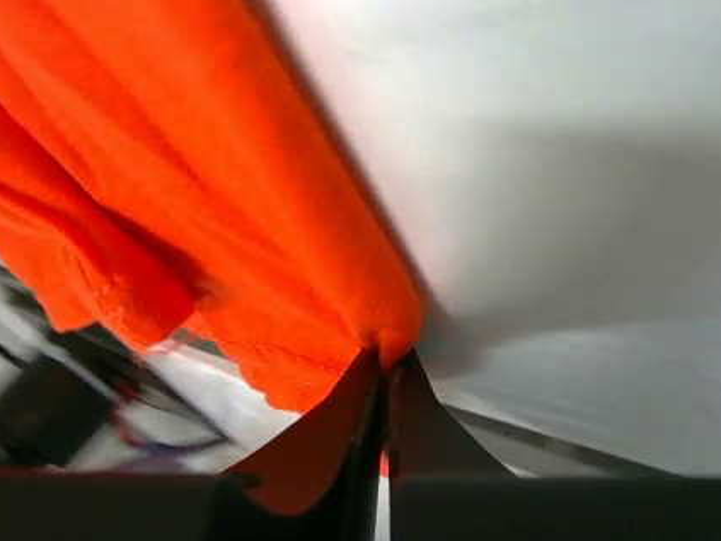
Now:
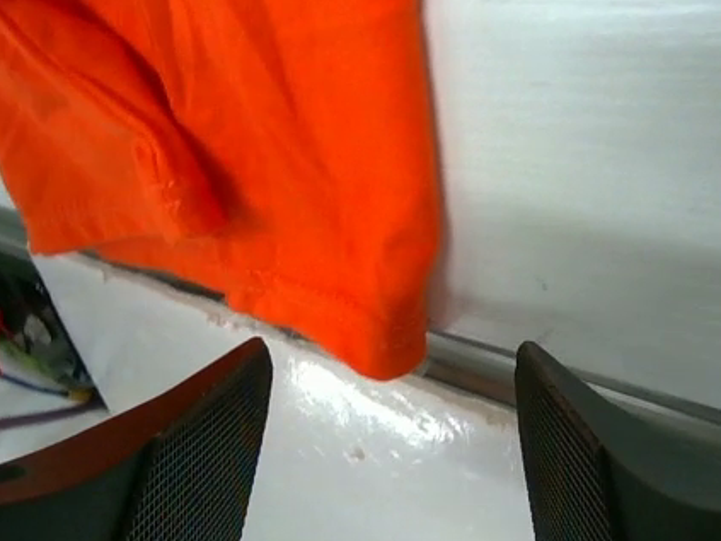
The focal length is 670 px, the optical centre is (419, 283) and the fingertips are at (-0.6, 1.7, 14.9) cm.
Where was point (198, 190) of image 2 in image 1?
[146, 280]
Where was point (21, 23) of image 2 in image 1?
out of view
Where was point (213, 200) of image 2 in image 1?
[174, 280]
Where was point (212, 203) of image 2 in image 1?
[172, 286]
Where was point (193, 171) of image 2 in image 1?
[134, 259]
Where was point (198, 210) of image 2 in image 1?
[148, 310]
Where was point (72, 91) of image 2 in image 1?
out of view
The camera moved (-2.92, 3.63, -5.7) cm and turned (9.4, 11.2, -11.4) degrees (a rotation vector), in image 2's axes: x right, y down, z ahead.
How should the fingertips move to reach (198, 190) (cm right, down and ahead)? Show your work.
Match in image 1: (146, 280)
Lens distortion: small
Corrected for the turn = (146, 280) rotated by (-9.4, -11.2, 11.4) degrees = (-29, 321)
Shift in x = -29 - 198 = -227 px
Pixels from centre = -29 - 419 = -448 px
Depth = (focal length * move right - pixels from centre * move ahead) / shift = (670 * (-2.92) - (-448) * (-5.7)) / (-227) = (-1956.4 - 2553.6) / (-227) = -4510 / (-227) = 19.9 cm
Right of the camera = (x - centre x) * depth / focal length = (198 - 419) * 19.9 / 670 = -6.6 cm
Down from the camera = (y - centre y) * depth / focal length = (190 - 283) * 19.9 / 670 = -2.8 cm
Offset = (right, down, depth) - fingertips = (-6.6, -2.8, 19.9) - (-0.6, 1.7, 14.9) = (-6.0, -4.5, 5.0) cm
Between the fingers? no
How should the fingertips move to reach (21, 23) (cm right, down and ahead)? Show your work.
Match in image 1: out of view, so can't triangulate
Estimated depth: about 18.9 cm
Right of the camera: about -11.4 cm
Down from the camera: about -7.4 cm
Offset = (right, down, depth) - fingertips = (-11.4, -7.4, 18.9) - (-0.6, 1.7, 14.9) = (-10.8, -9.1, 4.0) cm
Between the fingers? no
